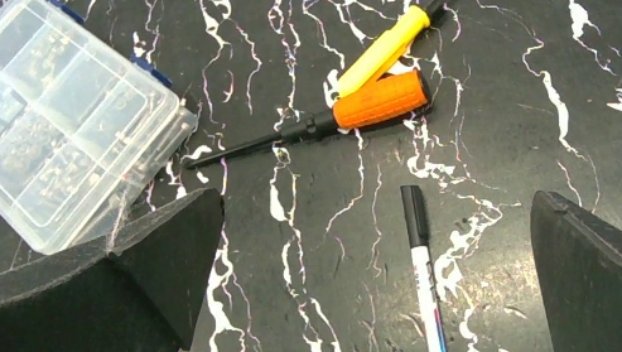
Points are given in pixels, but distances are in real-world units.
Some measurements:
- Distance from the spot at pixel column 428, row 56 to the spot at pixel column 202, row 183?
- 7.3in
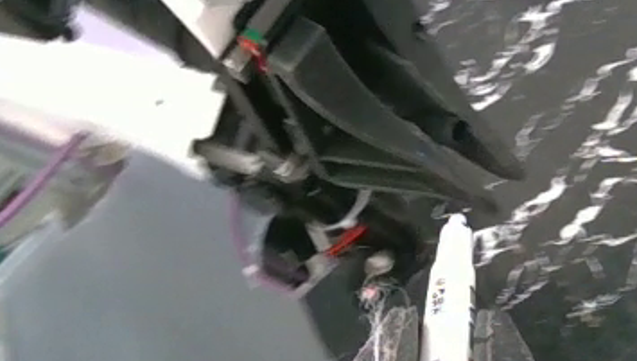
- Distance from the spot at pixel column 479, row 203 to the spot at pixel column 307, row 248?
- 13.2in
